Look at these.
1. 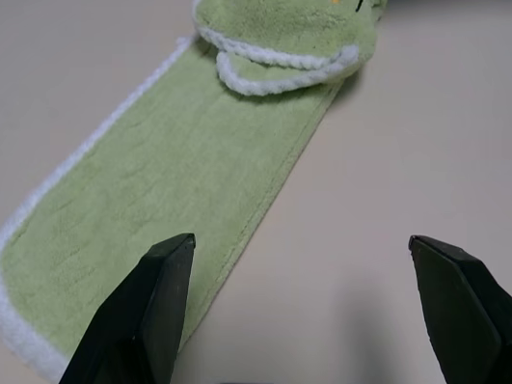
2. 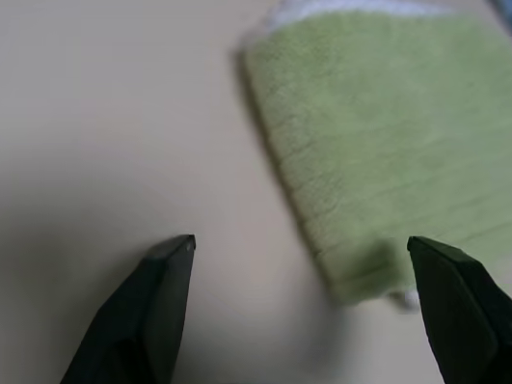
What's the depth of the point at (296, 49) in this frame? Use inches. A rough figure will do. 7 in
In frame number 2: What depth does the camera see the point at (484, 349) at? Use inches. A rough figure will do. 3 in
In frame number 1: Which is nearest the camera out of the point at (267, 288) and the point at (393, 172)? the point at (267, 288)
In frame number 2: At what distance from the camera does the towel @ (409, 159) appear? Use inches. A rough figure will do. 7 in
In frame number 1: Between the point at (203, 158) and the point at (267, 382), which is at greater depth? the point at (203, 158)
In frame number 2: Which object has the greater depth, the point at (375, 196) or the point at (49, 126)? the point at (375, 196)
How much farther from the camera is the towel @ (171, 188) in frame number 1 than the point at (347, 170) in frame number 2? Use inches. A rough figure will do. 2 in
